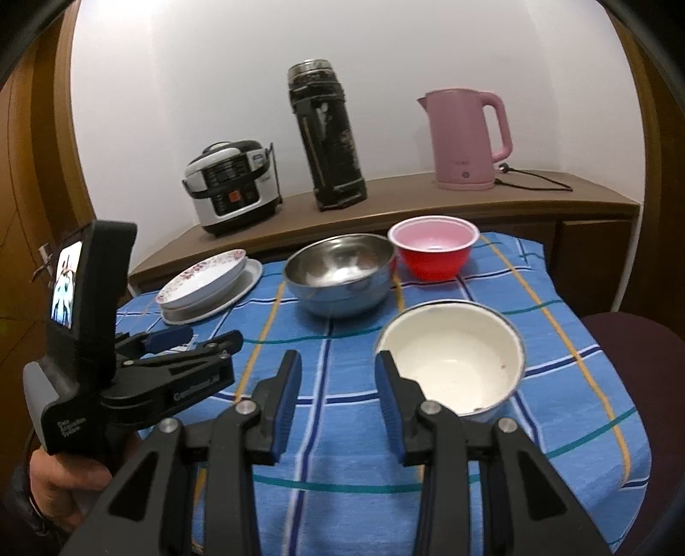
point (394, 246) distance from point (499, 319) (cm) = 14.3
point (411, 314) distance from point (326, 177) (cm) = 37.6
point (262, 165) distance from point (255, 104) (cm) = 34.7
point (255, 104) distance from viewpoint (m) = 0.653
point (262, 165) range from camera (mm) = 533
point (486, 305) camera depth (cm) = 24.9
